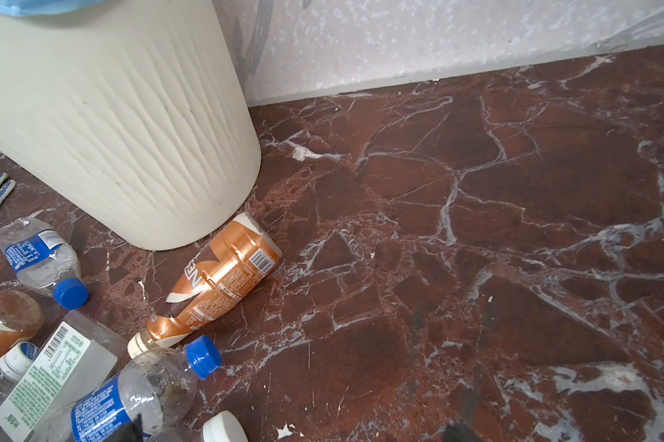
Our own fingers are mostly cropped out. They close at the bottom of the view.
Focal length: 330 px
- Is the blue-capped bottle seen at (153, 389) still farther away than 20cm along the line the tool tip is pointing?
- no
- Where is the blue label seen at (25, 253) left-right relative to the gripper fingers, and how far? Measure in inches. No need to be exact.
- left by 12in
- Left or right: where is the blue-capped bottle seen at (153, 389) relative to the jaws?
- left
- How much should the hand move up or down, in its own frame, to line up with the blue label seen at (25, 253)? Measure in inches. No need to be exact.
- down by 4in
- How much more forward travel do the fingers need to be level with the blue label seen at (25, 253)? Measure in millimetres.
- approx. 294mm
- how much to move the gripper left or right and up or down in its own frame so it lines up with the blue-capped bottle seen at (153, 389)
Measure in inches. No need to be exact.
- left by 4in, down by 4in
